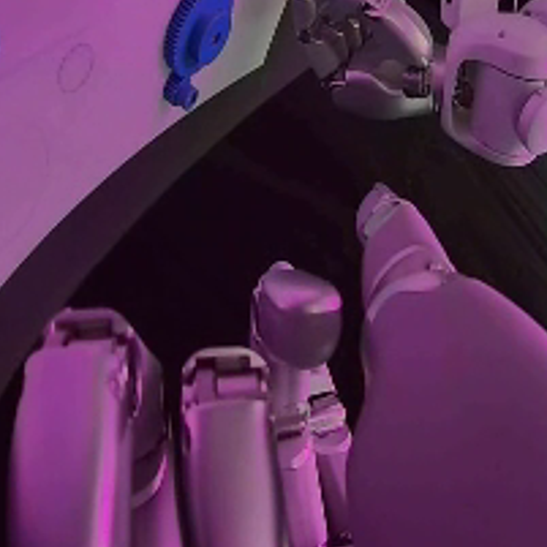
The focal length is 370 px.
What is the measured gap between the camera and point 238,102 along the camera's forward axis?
455 mm

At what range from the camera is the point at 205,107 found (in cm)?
38.7

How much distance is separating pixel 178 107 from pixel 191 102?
33mm

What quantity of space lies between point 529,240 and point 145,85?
1758 mm

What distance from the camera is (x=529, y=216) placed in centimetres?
156.6

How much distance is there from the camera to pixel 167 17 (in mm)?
229

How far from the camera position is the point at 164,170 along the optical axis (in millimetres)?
385

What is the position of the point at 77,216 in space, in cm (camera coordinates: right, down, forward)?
(-15.9, -3.9, 28.5)

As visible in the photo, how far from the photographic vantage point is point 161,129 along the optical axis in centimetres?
30.9

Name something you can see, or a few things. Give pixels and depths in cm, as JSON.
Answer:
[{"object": "gear", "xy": [200, 28], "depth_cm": 24.3}]

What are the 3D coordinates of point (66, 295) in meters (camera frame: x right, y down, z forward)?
(-0.187, 0.011, 0.316)

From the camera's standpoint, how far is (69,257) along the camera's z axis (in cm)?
29.8

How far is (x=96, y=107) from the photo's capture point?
0.221m
